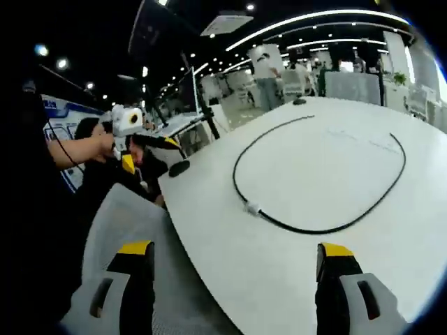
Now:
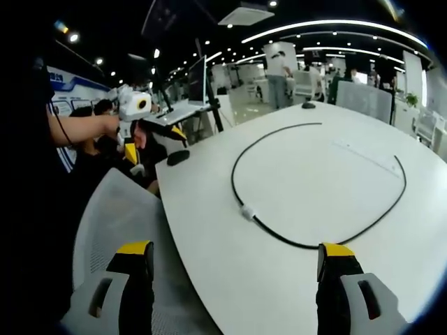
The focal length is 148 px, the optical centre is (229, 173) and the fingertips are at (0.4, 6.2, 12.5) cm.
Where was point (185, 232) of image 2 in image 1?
[191, 240]
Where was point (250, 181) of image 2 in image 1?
[251, 179]
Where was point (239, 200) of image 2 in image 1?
[243, 198]
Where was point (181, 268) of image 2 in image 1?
[195, 275]
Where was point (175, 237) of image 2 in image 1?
[182, 246]
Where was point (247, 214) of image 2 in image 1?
[253, 210]
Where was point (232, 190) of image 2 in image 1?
[235, 190]
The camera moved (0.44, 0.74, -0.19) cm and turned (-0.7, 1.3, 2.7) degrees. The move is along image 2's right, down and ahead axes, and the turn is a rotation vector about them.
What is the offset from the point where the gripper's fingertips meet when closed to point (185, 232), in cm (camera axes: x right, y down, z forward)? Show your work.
Same point in image 1: (191, 240)
Lens distortion: small
With the camera's turn undone = (191, 240) rotated by (0.7, -1.3, -2.7) degrees = (191, 240)
Shift in y = 240 - 232 = 8 px, too small to triangulate
Depth ≈ 29.3 cm
Right of the camera ≈ -9.6 cm
Down from the camera ≈ 12.7 cm
Offset = (right, down, depth) - fingertips = (-9.6, 12.7, 29.3) - (0.4, 6.2, 12.5) = (-10.0, 6.5, 16.8) cm
Between the fingers? no
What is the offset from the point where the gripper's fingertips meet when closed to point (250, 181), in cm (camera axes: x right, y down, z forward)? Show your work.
Same point in image 1: (251, 179)
Lens distortion: small
With the camera's turn undone = (251, 179) rotated by (0.7, -1.3, -2.7) degrees = (248, 176)
Shift in y = 176 - 181 = -5 px, too small to triangulate
Depth ≈ 38.0 cm
Right of the camera ≈ 5.3 cm
Down from the camera ≈ 1.9 cm
Offset = (right, down, depth) - fingertips = (5.3, 1.9, 38.0) - (0.4, 6.2, 12.5) = (4.9, -4.3, 25.5) cm
Between the fingers? no
